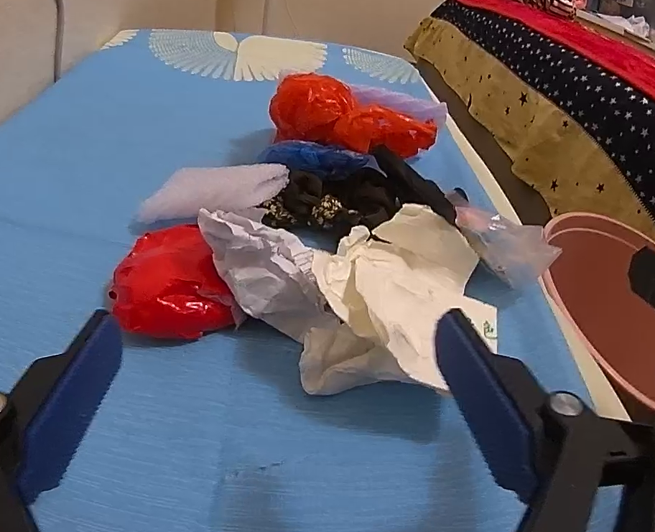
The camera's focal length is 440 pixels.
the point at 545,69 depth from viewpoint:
636 millimetres
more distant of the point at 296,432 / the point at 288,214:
the point at 288,214
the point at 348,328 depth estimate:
182 millimetres
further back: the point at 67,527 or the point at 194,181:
the point at 194,181
